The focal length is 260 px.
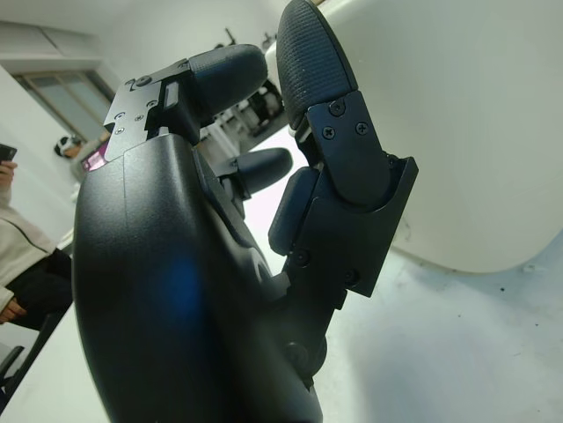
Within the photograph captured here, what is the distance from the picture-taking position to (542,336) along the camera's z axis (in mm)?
80

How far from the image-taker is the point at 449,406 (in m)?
0.081

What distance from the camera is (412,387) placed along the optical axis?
0.300ft

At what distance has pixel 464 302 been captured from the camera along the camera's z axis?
102 mm

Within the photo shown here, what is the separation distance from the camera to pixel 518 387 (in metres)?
0.074

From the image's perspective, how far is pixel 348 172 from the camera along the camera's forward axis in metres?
0.068
